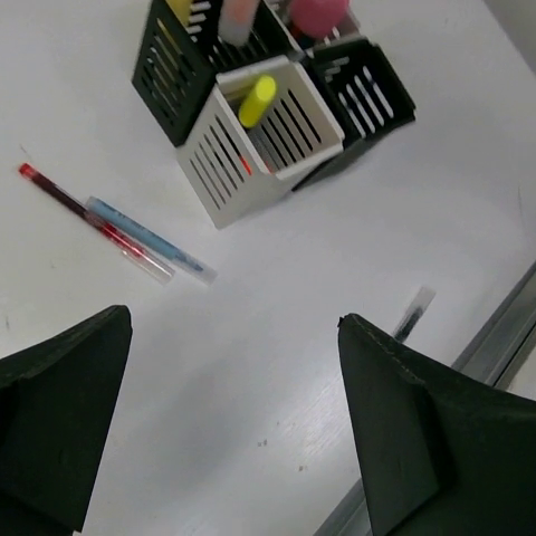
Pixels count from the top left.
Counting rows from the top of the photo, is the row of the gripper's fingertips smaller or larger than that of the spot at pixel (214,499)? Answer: smaller
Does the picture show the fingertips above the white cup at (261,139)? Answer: no
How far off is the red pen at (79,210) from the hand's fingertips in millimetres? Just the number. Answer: 238
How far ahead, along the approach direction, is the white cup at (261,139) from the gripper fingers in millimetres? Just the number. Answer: 271
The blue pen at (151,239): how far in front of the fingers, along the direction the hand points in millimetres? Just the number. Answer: 164
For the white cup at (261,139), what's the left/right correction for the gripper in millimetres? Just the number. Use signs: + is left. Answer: -15
